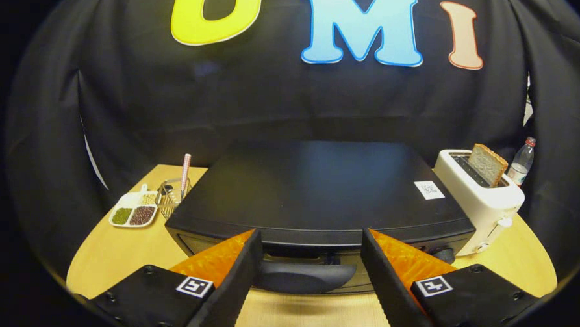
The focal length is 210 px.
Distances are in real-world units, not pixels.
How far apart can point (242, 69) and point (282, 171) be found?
1.374ft

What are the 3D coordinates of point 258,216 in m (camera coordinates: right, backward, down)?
(-0.031, -0.202, 0.059)

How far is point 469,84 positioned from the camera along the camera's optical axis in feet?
1.67

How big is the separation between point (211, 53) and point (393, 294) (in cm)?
65.7

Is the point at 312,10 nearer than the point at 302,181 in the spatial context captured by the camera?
No

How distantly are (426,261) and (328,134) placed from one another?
1.856 ft

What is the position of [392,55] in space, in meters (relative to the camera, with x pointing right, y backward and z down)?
(0.294, -0.497, -0.364)

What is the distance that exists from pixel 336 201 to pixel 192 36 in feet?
2.00

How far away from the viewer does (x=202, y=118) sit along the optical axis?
0.59 m

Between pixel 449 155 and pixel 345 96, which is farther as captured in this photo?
pixel 345 96

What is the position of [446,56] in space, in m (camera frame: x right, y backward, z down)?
(0.508, -0.474, -0.406)

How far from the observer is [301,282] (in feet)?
0.47

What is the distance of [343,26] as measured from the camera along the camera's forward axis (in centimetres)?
46.5

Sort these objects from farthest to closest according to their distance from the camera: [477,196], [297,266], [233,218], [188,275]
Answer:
[477,196]
[233,218]
[297,266]
[188,275]

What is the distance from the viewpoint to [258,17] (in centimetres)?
45.3

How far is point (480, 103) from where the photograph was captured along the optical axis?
0.54m

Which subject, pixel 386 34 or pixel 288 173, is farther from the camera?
pixel 386 34

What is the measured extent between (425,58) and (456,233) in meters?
0.62

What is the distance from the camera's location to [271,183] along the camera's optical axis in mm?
254

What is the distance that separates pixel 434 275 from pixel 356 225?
0.11 metres

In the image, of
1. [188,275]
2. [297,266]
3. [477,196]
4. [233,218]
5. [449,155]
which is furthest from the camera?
[449,155]

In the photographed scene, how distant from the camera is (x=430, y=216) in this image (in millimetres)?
176

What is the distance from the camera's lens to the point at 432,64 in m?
0.49
